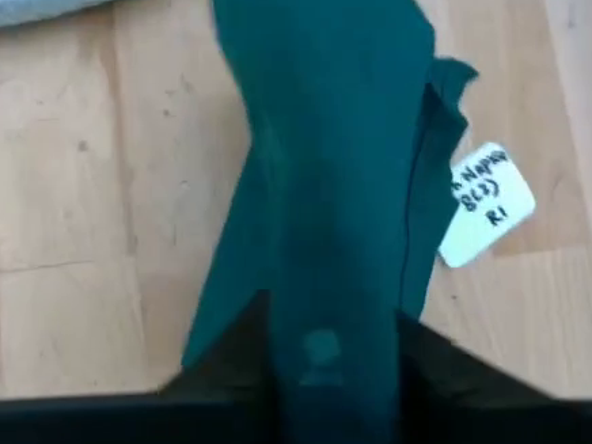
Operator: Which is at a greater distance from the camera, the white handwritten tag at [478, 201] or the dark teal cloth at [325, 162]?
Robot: the white handwritten tag
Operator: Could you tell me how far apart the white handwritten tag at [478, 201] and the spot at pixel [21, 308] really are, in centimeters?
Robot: 18.0 centimeters
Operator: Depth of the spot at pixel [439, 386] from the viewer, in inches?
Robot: 2.5 inches
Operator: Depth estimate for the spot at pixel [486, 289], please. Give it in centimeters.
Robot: 18.1 centimeters
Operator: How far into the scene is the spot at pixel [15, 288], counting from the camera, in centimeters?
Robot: 14.9 centimeters
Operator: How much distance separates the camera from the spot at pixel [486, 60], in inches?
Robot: 7.7 inches
